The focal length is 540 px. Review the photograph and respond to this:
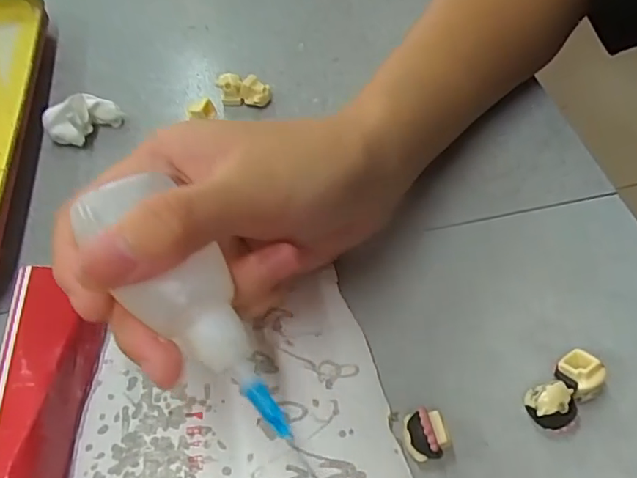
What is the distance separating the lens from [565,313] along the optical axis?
21.8cm

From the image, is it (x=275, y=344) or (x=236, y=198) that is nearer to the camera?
(x=236, y=198)

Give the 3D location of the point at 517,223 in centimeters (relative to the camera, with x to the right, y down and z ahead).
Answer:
(9.1, -0.7, 24.6)

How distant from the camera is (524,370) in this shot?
0.670 feet

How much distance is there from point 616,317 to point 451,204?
0.272 feet

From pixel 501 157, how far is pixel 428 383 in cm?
12.5

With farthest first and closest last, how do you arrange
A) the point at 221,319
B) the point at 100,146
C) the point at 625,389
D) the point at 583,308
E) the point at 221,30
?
the point at 221,30 > the point at 100,146 > the point at 583,308 > the point at 625,389 > the point at 221,319

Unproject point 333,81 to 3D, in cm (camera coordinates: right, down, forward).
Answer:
(0.8, -9.1, 30.8)

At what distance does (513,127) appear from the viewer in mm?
277

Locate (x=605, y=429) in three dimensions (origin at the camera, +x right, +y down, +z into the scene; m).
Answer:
(0.102, 0.068, 0.191)

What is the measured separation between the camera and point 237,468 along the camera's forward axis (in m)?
0.186

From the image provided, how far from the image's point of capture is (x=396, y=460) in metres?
0.185

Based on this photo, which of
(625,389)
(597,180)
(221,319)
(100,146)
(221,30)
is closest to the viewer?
(221,319)

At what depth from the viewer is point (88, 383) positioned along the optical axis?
0.204m

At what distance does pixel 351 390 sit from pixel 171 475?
0.227 ft

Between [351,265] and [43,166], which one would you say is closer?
[351,265]

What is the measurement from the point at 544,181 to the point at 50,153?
0.251 metres

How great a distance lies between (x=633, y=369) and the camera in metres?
0.203

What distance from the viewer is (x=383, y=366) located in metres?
0.207

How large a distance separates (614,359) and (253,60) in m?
0.247

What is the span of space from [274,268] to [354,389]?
59 millimetres

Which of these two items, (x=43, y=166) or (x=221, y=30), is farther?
(x=221, y=30)

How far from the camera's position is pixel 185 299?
0.505 feet
